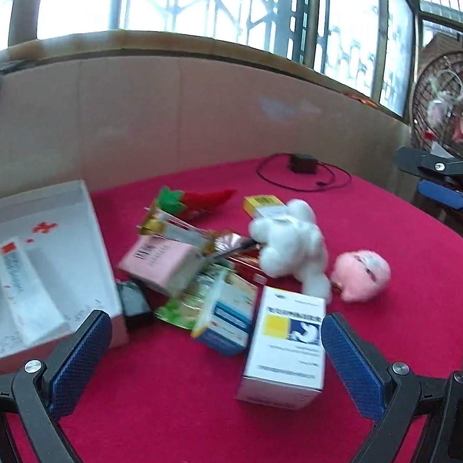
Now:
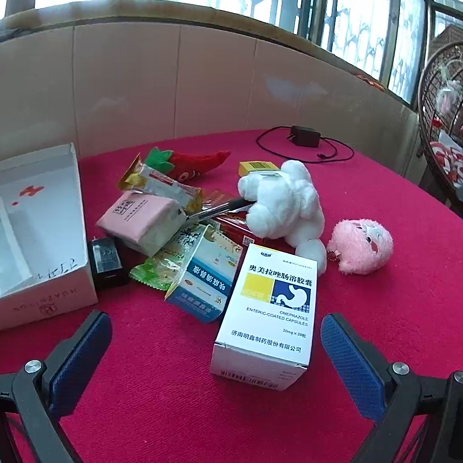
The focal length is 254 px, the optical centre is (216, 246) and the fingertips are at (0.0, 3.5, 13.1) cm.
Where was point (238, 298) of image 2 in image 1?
[260, 338]
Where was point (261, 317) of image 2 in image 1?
[281, 352]
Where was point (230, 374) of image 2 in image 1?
[255, 399]
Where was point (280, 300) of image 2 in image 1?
[294, 336]
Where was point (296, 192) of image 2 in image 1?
[303, 235]
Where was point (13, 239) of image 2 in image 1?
[38, 282]
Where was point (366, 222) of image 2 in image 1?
[365, 254]
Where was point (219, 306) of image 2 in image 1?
[241, 342]
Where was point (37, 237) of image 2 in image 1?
[59, 277]
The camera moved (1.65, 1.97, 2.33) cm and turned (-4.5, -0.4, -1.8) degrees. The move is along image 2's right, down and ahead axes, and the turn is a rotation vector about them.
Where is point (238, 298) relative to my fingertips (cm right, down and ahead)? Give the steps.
In image 1: (260, 338)
Lens distortion: too large to triangulate
Depth by eye: about 14.0 cm
Right of the camera = (x - centre x) * depth / focal length = (238 - 216) * 14.0 / 254 = 1.2 cm
Down from the camera = (y - centre y) * depth / focal length = (298 - 246) * 14.0 / 254 = 2.9 cm
Offset = (right, down, depth) - fingertips = (1.2, 2.9, 14.0) - (0.0, 3.5, 13.1) = (1.2, -0.6, 0.9) cm
Between the fingers? maybe
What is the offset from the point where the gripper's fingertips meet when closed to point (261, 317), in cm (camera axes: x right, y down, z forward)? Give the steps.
In image 1: (281, 352)
Lens distortion: too large to triangulate
Depth by eye: about 13.1 cm
Right of the camera: about 2.5 cm
Down from the camera: about 3.8 cm
Offset = (right, down, depth) - fingertips = (2.5, 3.8, 13.1) - (0.0, 3.5, 13.1) = (2.5, 0.3, 0.0) cm
Between the fingers? maybe
